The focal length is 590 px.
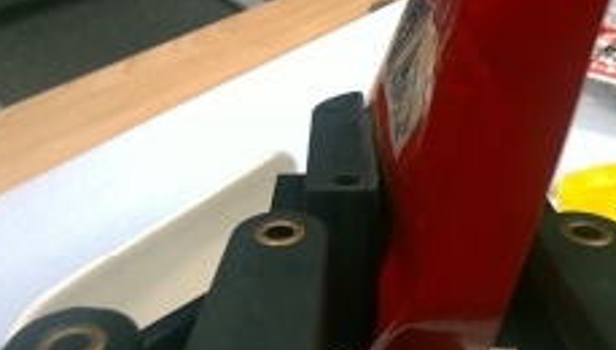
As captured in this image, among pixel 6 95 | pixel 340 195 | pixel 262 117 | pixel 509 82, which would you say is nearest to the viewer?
pixel 509 82

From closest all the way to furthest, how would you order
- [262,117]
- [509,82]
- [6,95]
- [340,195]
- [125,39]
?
1. [509,82]
2. [340,195]
3. [262,117]
4. [6,95]
5. [125,39]

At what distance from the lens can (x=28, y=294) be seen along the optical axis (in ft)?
0.935

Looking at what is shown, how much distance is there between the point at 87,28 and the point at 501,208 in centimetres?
177.7

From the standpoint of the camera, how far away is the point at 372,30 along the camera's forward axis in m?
0.463

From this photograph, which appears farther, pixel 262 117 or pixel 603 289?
pixel 262 117

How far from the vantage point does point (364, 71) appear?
1.389ft

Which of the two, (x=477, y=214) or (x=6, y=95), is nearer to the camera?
(x=477, y=214)

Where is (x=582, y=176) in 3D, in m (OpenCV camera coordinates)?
(0.161, 0.001, 0.328)

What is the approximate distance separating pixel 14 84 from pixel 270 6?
1.180 meters

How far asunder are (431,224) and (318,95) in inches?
13.31

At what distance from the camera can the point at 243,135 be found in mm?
368

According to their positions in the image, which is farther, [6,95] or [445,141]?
[6,95]

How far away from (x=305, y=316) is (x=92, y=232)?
272mm

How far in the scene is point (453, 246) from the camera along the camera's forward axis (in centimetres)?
6.9

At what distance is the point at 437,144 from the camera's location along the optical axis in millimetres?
66

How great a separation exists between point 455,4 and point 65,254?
279 mm

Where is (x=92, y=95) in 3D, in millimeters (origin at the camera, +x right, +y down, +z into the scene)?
(-149, -56, 423)

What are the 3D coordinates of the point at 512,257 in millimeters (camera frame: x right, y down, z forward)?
(25, 10, 68)

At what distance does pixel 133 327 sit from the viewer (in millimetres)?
66

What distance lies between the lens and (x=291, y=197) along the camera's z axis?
99 millimetres

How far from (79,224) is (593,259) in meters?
0.290

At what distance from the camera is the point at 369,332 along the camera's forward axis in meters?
0.084
